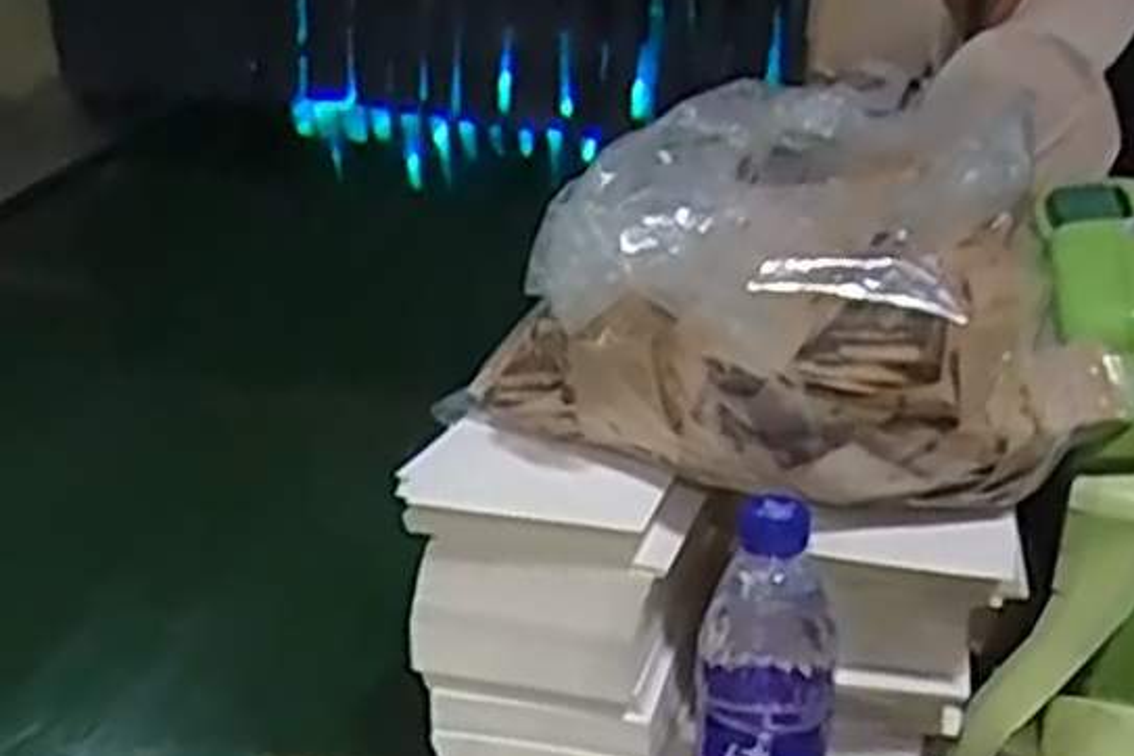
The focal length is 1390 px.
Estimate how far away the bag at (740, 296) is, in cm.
67.1
